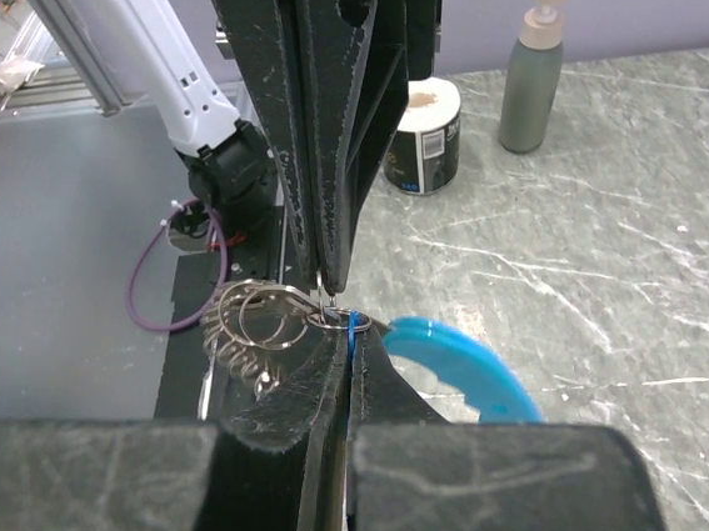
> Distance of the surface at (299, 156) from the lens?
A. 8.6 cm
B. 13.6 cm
B.
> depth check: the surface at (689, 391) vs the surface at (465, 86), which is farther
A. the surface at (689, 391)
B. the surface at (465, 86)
B.
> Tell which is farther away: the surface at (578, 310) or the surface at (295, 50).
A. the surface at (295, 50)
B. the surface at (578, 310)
B.
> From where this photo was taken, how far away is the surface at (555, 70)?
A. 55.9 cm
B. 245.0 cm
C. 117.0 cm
A.
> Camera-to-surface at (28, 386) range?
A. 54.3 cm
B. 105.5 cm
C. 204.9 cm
A.
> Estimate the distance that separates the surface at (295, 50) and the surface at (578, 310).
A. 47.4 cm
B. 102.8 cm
A.
